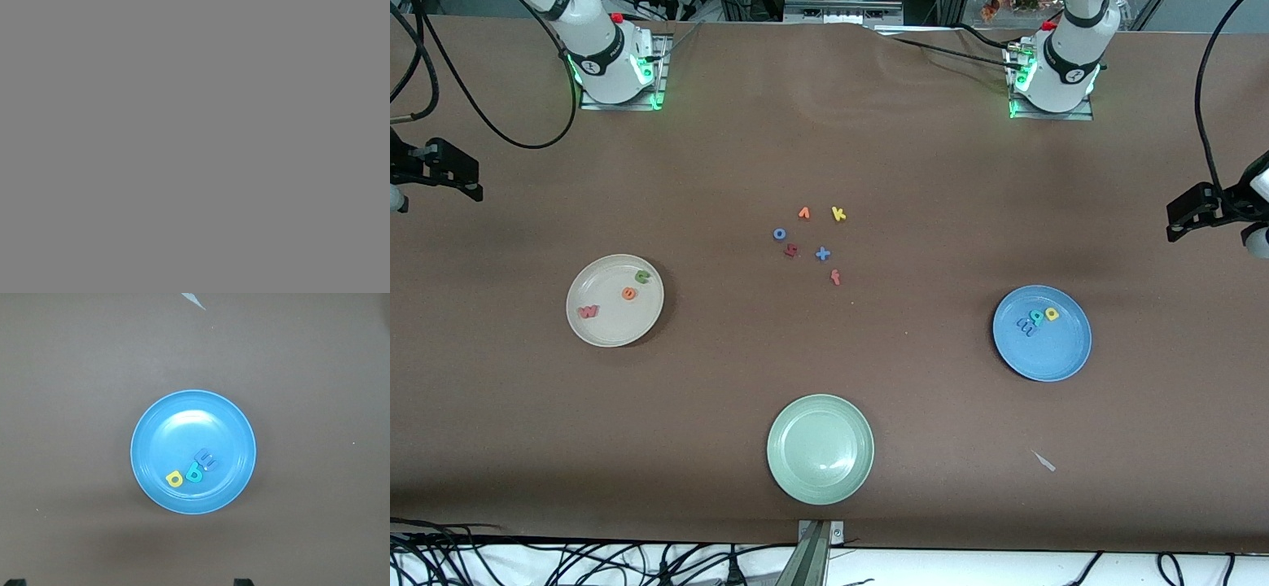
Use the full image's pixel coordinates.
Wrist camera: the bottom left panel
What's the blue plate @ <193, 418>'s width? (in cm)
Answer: Roughly 19.9cm.
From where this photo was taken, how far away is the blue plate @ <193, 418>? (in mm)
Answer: Roughly 566mm.
